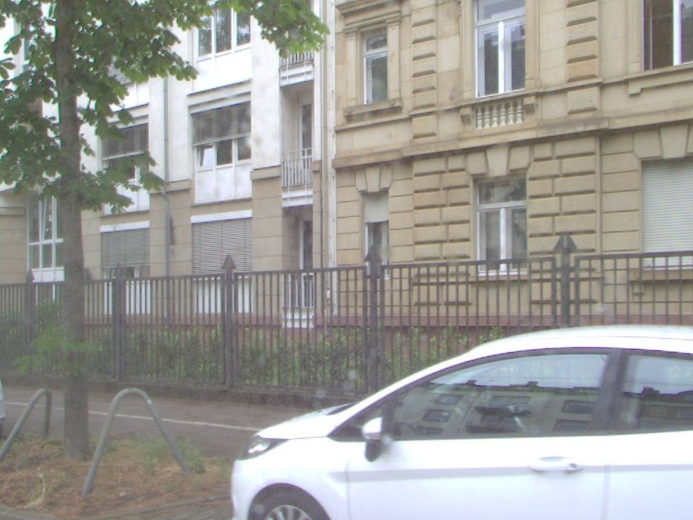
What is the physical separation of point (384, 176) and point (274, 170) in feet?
10.3

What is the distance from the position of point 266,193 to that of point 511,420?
13.7m

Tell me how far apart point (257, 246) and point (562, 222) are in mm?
7751

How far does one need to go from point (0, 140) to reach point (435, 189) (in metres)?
10.4

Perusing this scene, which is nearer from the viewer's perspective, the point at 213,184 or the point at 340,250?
the point at 340,250

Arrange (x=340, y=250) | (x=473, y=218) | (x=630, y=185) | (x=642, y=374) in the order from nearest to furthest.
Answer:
1. (x=642, y=374)
2. (x=630, y=185)
3. (x=473, y=218)
4. (x=340, y=250)

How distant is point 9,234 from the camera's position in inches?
920

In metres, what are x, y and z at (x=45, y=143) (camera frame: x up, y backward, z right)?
(1.03, -6.21, -2.76)

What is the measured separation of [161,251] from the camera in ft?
63.6

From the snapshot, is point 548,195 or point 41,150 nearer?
point 41,150

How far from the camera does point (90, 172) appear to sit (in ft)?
21.9

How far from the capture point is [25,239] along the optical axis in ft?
76.9

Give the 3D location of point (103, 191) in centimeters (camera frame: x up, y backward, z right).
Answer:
(57, -598, -215)

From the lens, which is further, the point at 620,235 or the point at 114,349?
the point at 620,235

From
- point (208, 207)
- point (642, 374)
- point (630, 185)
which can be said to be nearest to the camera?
point (642, 374)

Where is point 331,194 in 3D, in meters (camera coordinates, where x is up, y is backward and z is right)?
(1.51, -16.62, -0.37)

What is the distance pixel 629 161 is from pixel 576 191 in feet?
3.51

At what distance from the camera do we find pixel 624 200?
13201 millimetres

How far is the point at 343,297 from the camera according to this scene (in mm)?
16099

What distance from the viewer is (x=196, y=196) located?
1898cm

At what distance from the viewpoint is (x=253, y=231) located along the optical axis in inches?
699

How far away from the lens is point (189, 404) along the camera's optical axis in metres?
10.2

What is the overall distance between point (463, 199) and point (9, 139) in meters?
10.3
